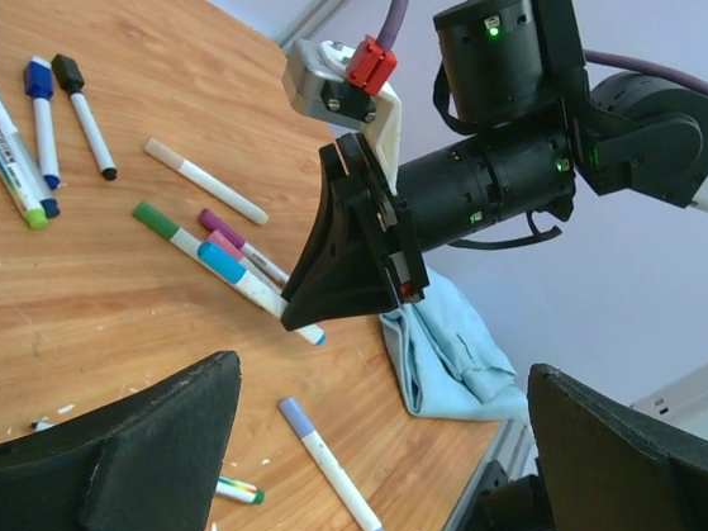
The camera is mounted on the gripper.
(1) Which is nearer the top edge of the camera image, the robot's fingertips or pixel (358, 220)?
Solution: pixel (358, 220)
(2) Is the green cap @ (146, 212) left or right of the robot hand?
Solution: left
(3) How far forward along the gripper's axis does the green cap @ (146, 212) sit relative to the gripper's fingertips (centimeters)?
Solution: 19 cm
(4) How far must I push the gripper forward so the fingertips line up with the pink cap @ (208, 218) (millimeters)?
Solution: 226 mm
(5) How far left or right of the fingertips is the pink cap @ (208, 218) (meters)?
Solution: 0.15 m to the left
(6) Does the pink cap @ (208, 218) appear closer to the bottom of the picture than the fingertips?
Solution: no
